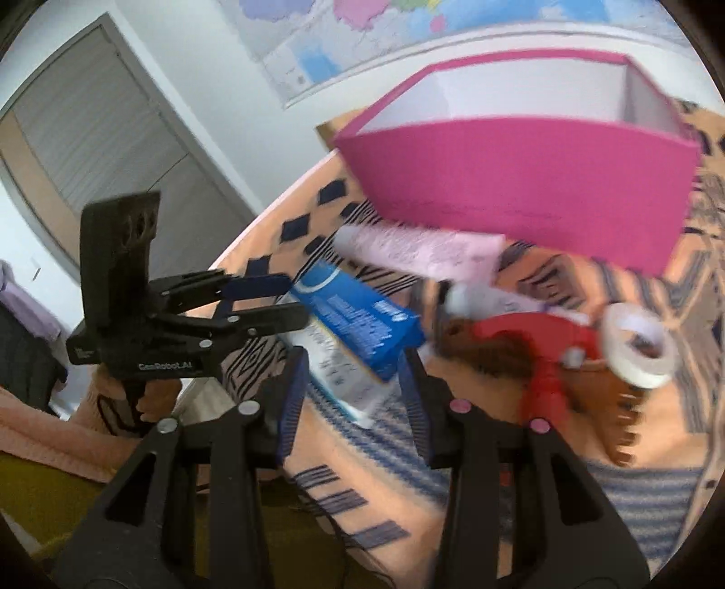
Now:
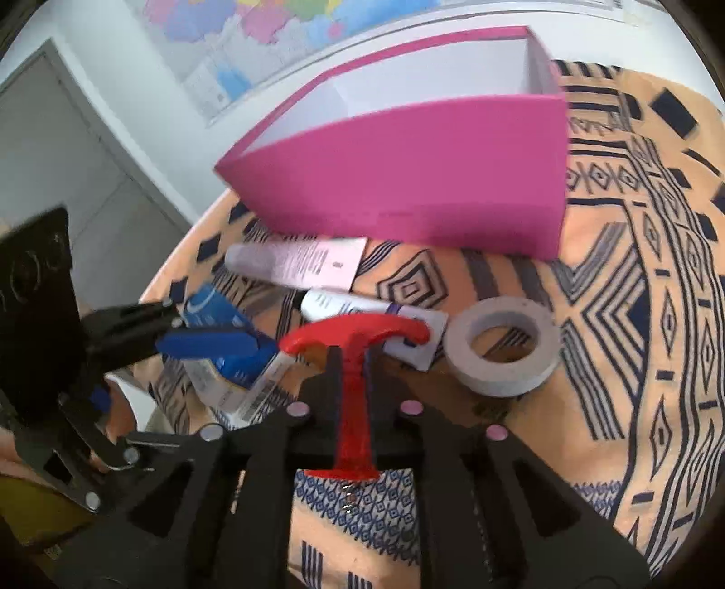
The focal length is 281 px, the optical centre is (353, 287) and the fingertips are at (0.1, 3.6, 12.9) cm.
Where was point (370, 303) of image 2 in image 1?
[525, 300]
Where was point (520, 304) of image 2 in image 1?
[641, 312]
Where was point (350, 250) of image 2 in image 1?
[488, 246]
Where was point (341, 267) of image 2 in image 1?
[481, 261]
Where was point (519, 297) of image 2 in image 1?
[641, 306]
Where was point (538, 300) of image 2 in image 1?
[653, 309]
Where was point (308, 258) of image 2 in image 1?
[444, 248]
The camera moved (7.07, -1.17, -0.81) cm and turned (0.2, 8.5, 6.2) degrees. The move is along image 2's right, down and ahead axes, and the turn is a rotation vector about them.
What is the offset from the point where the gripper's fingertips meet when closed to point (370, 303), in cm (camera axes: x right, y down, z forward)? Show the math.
Same point in image 1: (525, 300)
Lens distortion: too large to triangulate
Depth: about 16.9 cm
Right of the camera = (x - centre x) * depth / focal length = (370 - 353) * 16.9 / 281 = 1.0 cm
Down from the camera = (y - centre y) * depth / focal length = (303 - 287) * 16.9 / 281 = 1.0 cm
Offset = (right, down, depth) - fingertips = (1.0, 1.0, 16.9) - (0.1, 3.6, 12.9) = (0.9, -2.6, 4.0) cm
Between the fingers? no
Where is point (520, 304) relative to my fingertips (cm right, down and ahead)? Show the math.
Same point in image 1: (641, 312)
Lens distortion: too large to triangulate
Depth: about 12.9 cm
Right of the camera: about 8.9 cm
Down from the camera: about 0.9 cm
Offset = (right, down, depth) - fingertips = (8.9, 0.9, 12.9) - (0.1, 3.6, 12.9) = (8.8, -2.7, 0.0) cm
Between the fingers? no
